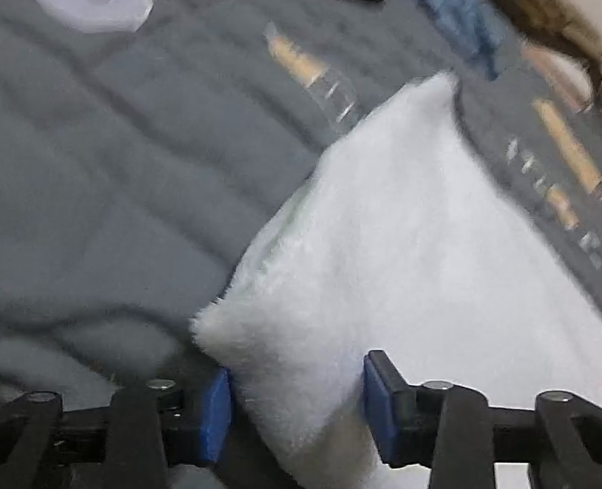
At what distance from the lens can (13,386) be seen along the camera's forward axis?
137 millimetres

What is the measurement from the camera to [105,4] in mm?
233

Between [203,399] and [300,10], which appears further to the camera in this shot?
[300,10]

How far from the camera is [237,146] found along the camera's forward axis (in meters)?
0.244

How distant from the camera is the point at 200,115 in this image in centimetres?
23.7

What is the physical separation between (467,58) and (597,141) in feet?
2.575

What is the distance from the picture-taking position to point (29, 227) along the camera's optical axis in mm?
156

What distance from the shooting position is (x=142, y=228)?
0.613 ft

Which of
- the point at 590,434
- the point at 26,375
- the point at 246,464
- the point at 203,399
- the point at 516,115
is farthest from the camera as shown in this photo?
the point at 516,115

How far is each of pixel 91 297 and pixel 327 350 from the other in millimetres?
72

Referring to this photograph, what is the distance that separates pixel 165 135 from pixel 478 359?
16.1 centimetres

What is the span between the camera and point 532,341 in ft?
0.851

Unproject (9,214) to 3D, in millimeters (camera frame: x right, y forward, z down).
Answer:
(-89, 153, -9)

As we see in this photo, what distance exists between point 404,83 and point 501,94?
0.340m

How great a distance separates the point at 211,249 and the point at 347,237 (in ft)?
0.167

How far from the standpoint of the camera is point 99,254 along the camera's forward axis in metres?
0.169

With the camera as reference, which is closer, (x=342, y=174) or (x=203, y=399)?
(x=203, y=399)

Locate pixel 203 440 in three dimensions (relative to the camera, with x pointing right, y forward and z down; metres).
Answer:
(-0.018, 0.099, 0.037)

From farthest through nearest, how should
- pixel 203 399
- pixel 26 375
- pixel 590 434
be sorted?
1. pixel 26 375
2. pixel 203 399
3. pixel 590 434

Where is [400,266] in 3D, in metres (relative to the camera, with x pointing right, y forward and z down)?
(0.041, 0.229, 0.009)

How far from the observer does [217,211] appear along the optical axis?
0.704 ft

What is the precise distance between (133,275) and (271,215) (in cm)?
7.6

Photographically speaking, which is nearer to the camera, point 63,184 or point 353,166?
point 63,184
